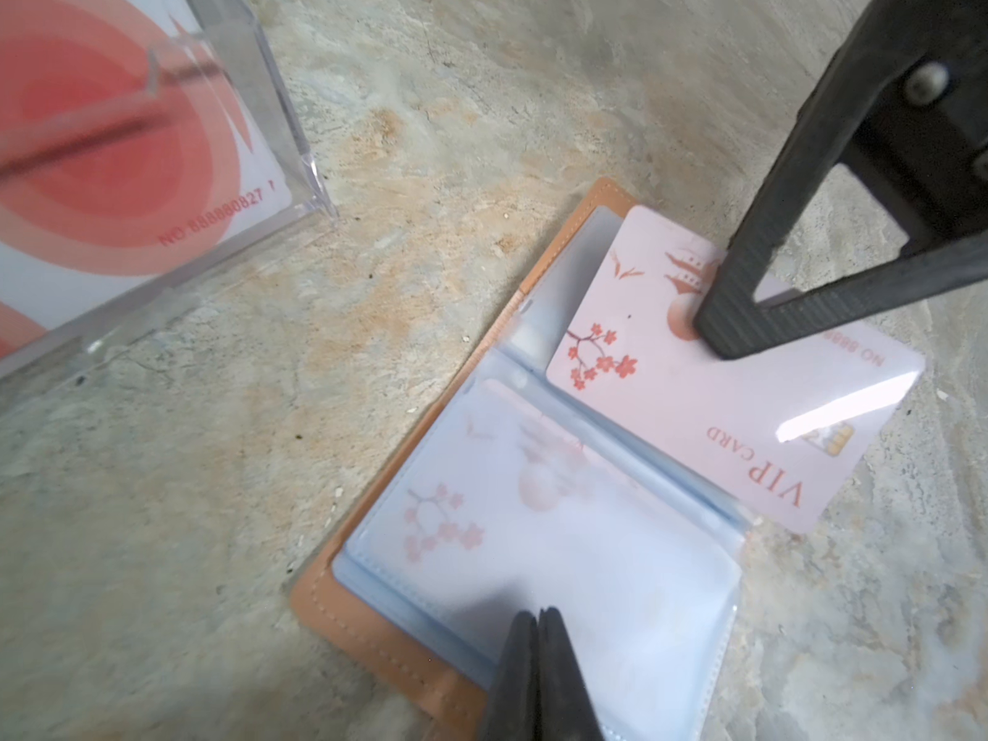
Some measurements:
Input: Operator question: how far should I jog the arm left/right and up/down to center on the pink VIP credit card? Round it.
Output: 2 inches right, then 1 inch up
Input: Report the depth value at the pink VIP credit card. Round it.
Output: 4 inches
